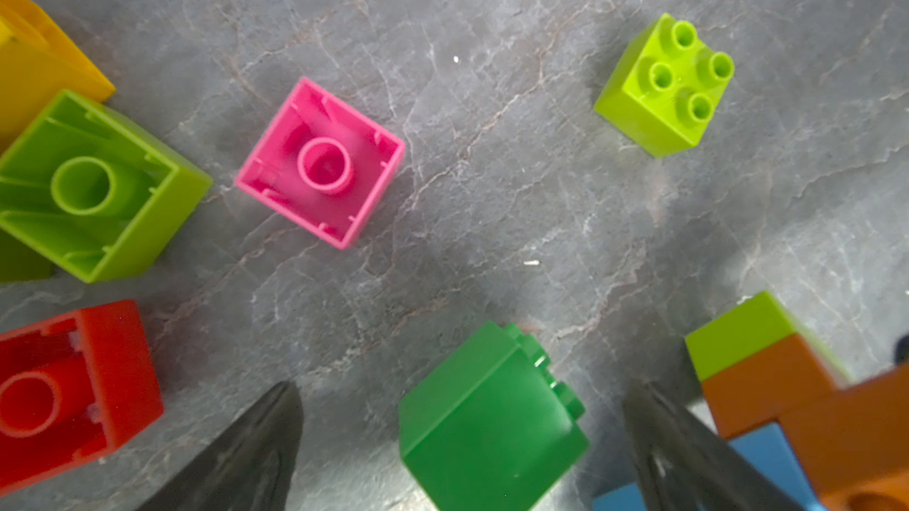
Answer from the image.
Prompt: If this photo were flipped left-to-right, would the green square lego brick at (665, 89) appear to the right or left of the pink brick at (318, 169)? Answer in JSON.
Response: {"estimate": "left"}

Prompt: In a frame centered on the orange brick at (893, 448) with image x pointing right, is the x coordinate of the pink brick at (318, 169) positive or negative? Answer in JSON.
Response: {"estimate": "negative"}

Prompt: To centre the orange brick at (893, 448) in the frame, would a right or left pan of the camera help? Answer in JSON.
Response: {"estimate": "right"}

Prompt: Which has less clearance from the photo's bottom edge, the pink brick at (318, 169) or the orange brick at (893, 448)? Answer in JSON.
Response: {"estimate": "the orange brick"}

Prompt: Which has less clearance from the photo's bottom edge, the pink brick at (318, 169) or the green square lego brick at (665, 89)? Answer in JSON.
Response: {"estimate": "the pink brick"}

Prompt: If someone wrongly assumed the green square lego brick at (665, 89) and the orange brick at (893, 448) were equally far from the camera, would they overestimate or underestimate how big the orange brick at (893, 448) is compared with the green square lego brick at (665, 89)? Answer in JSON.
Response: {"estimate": "overestimate"}

